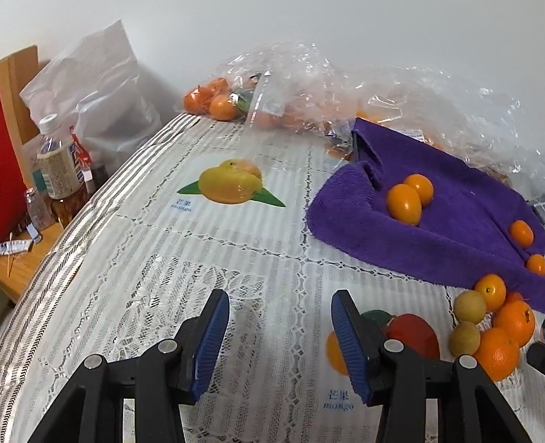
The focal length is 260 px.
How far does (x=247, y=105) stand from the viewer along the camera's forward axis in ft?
0.982

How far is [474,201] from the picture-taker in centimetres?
28.7

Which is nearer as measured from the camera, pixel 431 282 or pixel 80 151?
pixel 431 282

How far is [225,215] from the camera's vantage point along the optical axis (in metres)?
0.196

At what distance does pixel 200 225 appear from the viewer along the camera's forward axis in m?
0.185

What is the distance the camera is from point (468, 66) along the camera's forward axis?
302 mm

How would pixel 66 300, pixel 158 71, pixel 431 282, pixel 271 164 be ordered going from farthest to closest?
pixel 158 71 > pixel 271 164 > pixel 431 282 > pixel 66 300

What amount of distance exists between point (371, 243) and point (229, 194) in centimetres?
11.9

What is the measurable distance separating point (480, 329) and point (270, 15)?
0.487 m

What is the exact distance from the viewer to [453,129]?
0.319 meters

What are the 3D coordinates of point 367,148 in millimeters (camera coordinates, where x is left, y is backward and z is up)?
(-106, -274, 82)

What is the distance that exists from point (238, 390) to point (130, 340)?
0.063 m

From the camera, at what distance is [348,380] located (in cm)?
11.8

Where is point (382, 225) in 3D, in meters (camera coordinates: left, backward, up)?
(-0.073, -0.164, -0.002)

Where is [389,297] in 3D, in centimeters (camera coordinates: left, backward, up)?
(-8.1, -16.3, -5.3)

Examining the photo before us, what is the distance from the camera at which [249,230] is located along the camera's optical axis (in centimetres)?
19.0

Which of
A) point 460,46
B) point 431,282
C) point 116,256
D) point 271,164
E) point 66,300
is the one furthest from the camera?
point 460,46

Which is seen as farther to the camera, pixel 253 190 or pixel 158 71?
pixel 158 71

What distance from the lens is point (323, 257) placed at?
18.1 centimetres

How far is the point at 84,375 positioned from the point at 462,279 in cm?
24.1

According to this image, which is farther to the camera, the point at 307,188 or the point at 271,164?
the point at 271,164

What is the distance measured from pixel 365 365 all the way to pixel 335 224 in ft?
0.394

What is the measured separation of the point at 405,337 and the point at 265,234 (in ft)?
0.398
